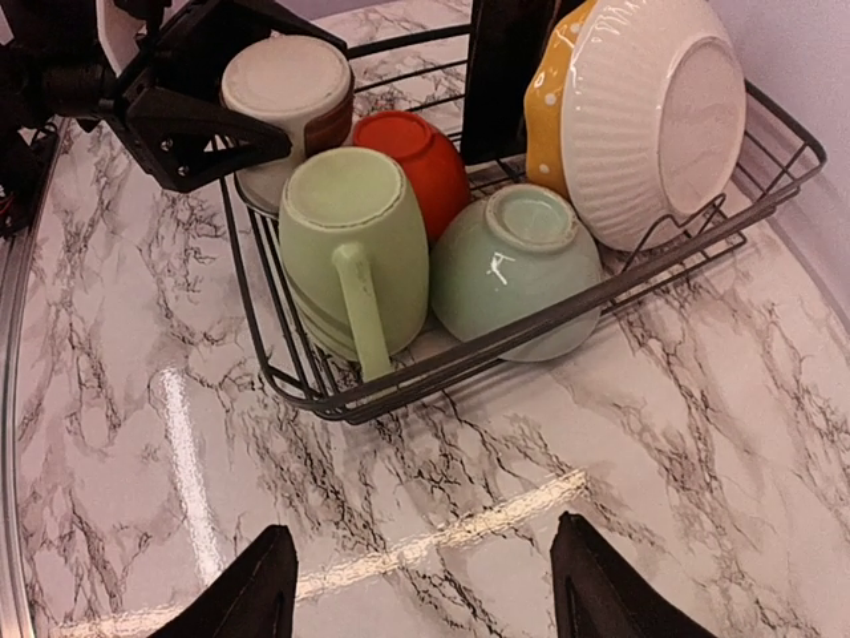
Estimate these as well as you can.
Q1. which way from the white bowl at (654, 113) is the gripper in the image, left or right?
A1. Left

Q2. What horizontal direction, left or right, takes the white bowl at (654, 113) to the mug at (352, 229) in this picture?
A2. Left

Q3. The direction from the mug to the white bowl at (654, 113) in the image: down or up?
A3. Up

